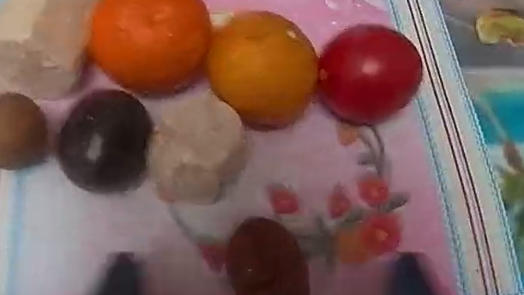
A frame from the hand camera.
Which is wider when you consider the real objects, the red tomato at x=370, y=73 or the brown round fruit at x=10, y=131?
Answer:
the red tomato
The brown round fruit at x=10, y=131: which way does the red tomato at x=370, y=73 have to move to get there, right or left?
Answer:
left
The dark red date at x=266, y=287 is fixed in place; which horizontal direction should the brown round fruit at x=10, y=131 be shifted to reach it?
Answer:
right
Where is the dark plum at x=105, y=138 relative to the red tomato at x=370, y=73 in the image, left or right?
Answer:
left
